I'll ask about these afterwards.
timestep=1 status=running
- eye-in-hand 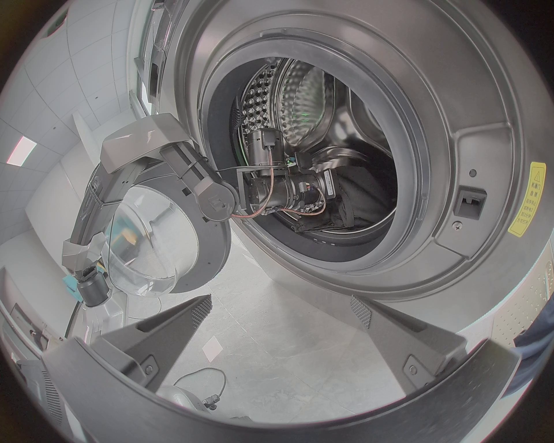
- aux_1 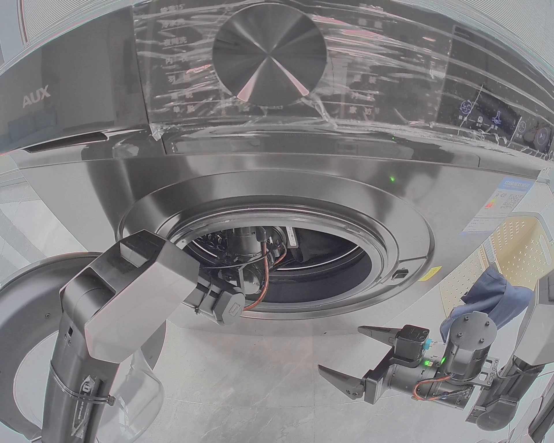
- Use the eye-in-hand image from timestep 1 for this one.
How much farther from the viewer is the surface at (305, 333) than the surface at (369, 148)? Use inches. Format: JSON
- {"answer_in": 4.5}
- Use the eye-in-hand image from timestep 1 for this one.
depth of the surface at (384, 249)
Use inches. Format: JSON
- {"answer_in": 5.2}
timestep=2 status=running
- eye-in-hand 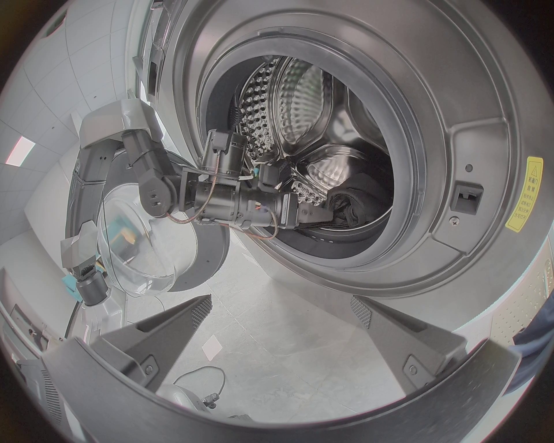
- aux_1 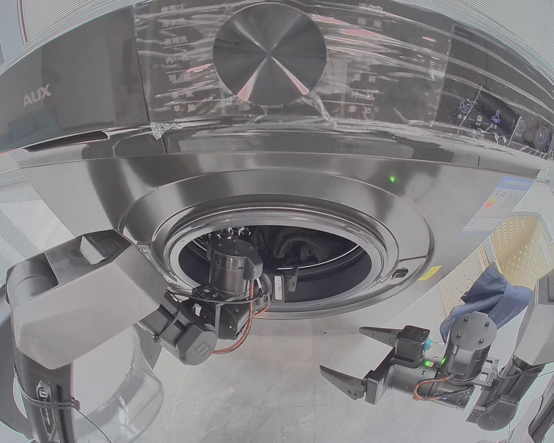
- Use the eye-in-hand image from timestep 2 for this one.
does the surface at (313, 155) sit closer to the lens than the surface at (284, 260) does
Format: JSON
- {"answer": false}
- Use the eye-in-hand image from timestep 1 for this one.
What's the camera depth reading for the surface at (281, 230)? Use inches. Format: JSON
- {"answer_in": 13.1}
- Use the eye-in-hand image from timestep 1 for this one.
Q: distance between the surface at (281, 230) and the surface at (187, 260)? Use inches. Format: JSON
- {"answer_in": 9.9}
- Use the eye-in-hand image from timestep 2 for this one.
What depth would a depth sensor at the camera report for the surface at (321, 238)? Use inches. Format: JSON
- {"answer_in": 11.7}
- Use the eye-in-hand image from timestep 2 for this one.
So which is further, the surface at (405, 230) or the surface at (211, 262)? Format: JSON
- {"answer": "surface at (211, 262)"}
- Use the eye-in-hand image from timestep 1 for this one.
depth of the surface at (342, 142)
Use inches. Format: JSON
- {"answer_in": 13.4}
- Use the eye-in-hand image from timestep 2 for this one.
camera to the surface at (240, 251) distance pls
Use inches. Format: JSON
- {"answer_in": 34.6}
